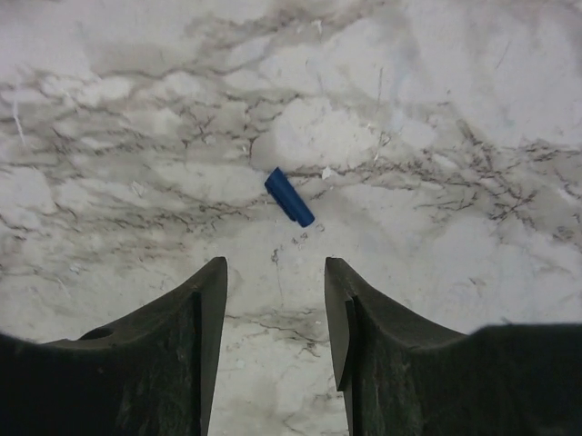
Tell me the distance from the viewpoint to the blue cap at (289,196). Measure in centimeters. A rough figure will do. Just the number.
23

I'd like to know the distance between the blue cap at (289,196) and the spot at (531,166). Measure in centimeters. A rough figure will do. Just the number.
17

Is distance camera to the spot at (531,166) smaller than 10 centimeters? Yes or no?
No

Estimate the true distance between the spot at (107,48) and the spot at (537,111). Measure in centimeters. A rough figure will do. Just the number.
28

